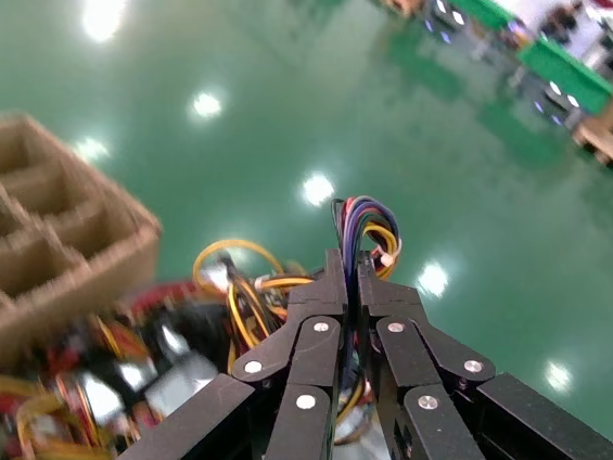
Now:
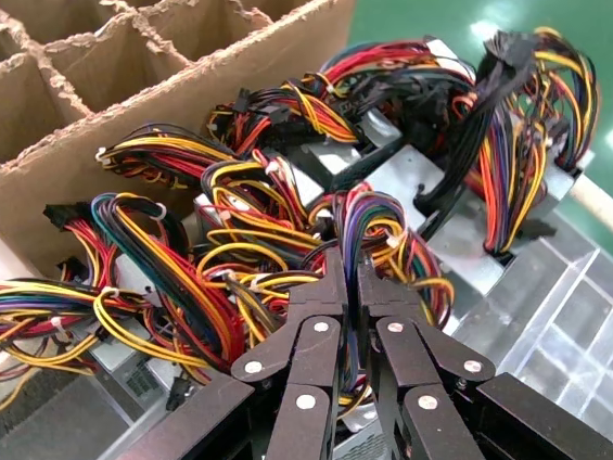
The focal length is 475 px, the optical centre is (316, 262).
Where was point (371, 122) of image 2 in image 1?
[165, 341]
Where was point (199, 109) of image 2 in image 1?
[15, 343]
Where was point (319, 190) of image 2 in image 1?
[120, 402]
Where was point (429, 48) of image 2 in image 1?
[211, 281]
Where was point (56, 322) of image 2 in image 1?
out of view
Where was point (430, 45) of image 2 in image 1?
[213, 277]
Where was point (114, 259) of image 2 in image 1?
out of view
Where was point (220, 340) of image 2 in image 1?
out of view
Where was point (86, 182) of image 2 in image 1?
out of view
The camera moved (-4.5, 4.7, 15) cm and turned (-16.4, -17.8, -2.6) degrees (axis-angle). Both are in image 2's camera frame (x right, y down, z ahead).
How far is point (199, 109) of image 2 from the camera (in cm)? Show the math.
Same point in image 1: (15, 343)
Lens distortion: small
Without the rotation = (15, 343) rotated by (16.4, 17.8, 2.6) degrees = (194, 195)
Parallax in y = 195 - 109 = 86 px
Pixels from centre = 195 - 262 = -67 px
Depth = (focal length * move down - pixels from centre * move ahead) / parallax = (475 * 4.7 - (-67) * 15) / 86 = (2232.5 - (-1005)) / 86 = 3237.5 / 86 = 37.6 cm
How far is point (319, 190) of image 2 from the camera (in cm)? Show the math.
Same point in image 1: (120, 402)
Lens distortion: small
Without the rotation = (120, 402) rotated by (16.4, 17.8, 2.6) degrees = (280, 252)
Parallax in y = 252 - 190 = 62 px
Pixels from centre = 252 - 262 = -10 px
Depth = (focal length * move down - pixels from centre * move ahead) / parallax = (475 * 4.7 - (-10) * 15) / 62 = (2232.5 - (-150)) / 62 = 2382.5 / 62 = 38.4 cm
